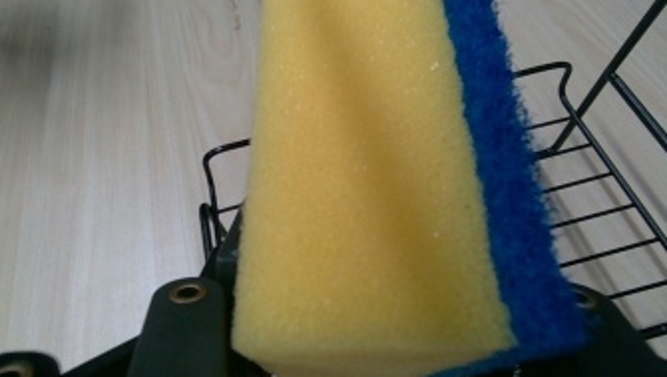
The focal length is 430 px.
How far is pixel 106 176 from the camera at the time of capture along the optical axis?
0.268 meters

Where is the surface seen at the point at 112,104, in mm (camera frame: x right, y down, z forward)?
(-157, -59, 298)

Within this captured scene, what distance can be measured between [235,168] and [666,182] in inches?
9.60

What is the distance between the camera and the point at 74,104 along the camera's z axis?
300 mm

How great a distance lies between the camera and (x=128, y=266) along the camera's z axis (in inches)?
9.34

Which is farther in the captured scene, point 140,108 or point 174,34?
point 174,34

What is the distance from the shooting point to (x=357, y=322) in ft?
0.200

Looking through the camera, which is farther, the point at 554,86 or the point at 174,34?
the point at 174,34

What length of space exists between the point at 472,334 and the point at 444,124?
0.032 meters

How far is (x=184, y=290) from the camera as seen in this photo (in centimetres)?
8.1

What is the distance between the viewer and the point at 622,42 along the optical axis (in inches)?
11.63

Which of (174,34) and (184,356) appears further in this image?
(174,34)

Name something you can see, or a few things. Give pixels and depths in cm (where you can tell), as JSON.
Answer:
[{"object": "pale wood-grain table", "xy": [60, 180], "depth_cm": 26.9}, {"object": "black wire rack", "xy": [626, 198]}]

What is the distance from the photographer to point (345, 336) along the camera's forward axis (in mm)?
61

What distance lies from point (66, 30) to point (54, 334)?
9.80 inches

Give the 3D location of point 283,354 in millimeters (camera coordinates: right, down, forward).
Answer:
(-7, 24, 62)

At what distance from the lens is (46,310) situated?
22.7cm

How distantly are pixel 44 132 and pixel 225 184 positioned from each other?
144 mm
